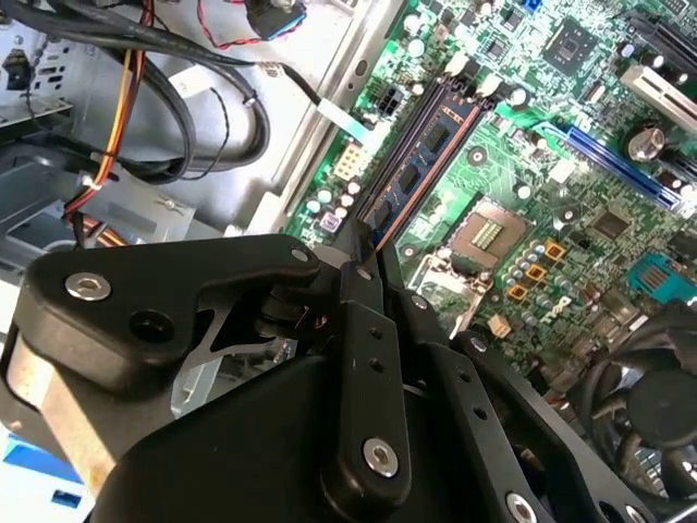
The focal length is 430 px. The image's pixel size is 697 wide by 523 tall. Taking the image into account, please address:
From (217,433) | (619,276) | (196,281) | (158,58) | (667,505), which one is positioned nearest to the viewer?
(217,433)

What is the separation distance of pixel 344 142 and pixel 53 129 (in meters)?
0.160

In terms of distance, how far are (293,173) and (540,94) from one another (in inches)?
6.04

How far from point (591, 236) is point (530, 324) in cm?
7.4

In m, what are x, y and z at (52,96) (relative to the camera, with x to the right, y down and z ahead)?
(-0.167, -0.093, 0.242)

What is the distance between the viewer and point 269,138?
0.867ft

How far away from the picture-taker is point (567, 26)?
22.7 cm

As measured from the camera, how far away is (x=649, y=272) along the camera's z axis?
287mm

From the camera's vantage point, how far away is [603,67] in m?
0.237

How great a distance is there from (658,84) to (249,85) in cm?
22.2

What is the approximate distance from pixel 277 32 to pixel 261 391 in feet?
0.603

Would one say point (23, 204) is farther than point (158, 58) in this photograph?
No

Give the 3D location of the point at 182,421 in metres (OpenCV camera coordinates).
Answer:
(-0.024, 0.023, 0.061)

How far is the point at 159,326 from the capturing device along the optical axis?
0.232 feet

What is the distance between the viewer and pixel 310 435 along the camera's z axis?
0.069 metres

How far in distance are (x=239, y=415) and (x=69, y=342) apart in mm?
27

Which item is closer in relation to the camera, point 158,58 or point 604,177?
point 158,58

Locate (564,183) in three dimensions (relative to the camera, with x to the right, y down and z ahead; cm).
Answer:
(13.7, -4.8, 26.9)

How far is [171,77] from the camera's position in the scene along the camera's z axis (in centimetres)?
24.6

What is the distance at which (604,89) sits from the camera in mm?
242

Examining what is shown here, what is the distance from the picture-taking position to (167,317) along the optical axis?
0.230 ft

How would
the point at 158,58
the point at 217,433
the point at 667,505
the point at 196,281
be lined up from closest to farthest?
the point at 217,433 < the point at 196,281 < the point at 667,505 < the point at 158,58
